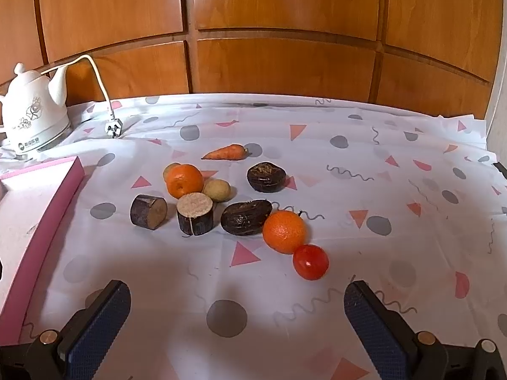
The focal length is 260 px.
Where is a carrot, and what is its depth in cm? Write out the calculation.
Position in the image: (234, 152)
Endpoints: (210, 152), (247, 152)
Apparent size = 247 − 210 = 37 px
Actual size ≈ 5.0 cm
Distance = focal length × actual size / apparent size = 260 × 5.0 / 37 = 35.1 cm
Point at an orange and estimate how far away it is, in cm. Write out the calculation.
Position in the image: (283, 232)
Endpoints: (265, 222), (304, 241)
Apparent size = √((304 − 265)² + (241 − 222)²) = 43 px
Actual size ≈ 3.7 cm
Distance = focal length × actual size / apparent size = 260 × 3.7 / 43 = 22.4 cm
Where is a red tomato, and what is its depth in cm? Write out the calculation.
Position in the image: (311, 261)
Endpoints: (310, 244), (310, 280)
Apparent size = 280 − 244 = 36 px
Actual size ≈ 2.9 cm
Distance = focal length × actual size / apparent size = 260 × 2.9 / 36 = 20.9 cm
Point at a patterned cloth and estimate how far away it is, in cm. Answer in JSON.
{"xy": [234, 356], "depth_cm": 15.5}
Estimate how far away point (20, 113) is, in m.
0.35
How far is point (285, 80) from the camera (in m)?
0.47
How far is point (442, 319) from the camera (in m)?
0.16
